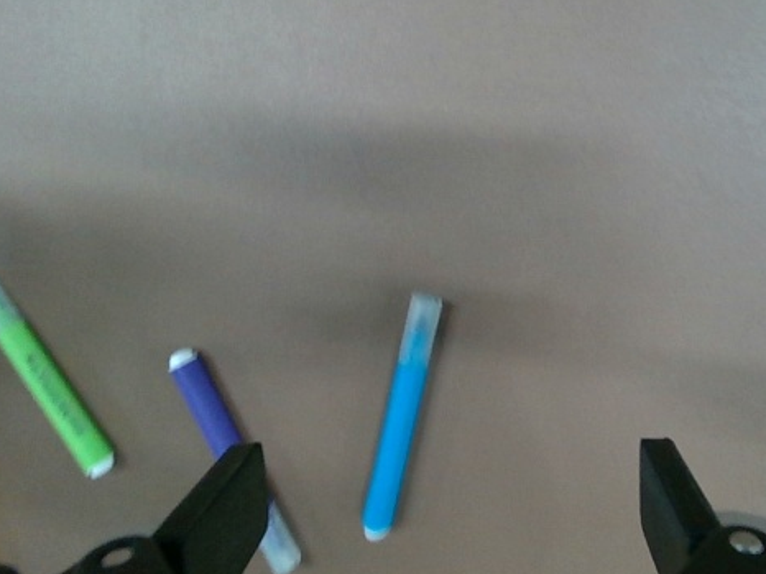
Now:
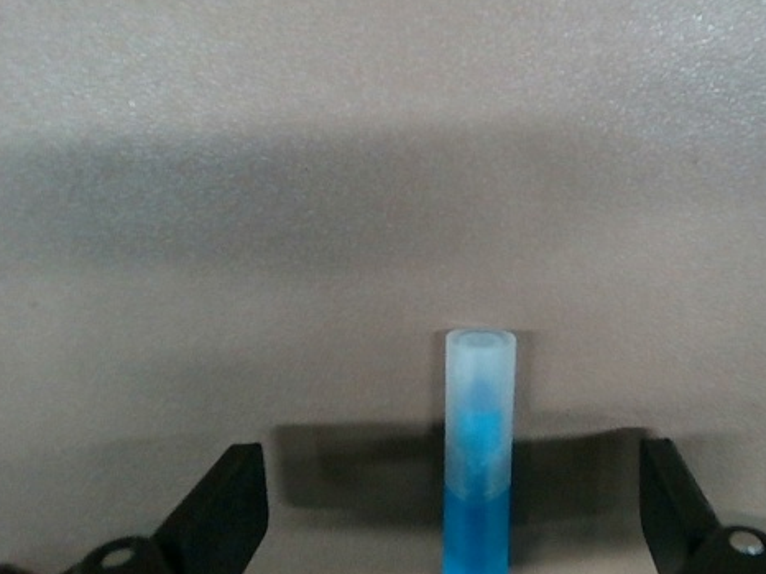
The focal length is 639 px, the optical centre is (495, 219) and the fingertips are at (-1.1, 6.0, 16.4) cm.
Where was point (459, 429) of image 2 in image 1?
[409, 335]
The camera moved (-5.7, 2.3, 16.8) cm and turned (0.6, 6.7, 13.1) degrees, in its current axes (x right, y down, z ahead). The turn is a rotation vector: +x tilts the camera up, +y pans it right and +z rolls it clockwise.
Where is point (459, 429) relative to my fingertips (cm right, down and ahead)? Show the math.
In image 1: (409, 335)
Lens distortion: small
Without the rotation = (409, 335) rotated by (-0.6, -6.7, -13.1) degrees = (362, 370)
Parallax in x = 362 - 459 = -97 px
Pixels from centre = 362 - 495 = -133 px
Depth = (focal length * move right - pixels from centre * move ahead) / parallax = (639 * (-5.7) - (-133) * 16.8) / (-97) = (-3642.3 - (-2234.4)) / (-97) = -1407.9 / (-97) = 14.5 cm
Right of the camera = (x - centre x) * depth / focal length = (459 - 495) * 14.5 / 639 = -0.8 cm
Down from the camera = (y - centre y) * depth / focal length = (429 - 219) * 14.5 / 639 = 4.8 cm
From the fingertips = (right, down, depth) - fingertips = (-0.8, 4.8, 14.5) - (-1.1, 6.0, 16.4) = (0.3, -1.2, -1.9) cm
Would the fingertips close on that exact spot? maybe
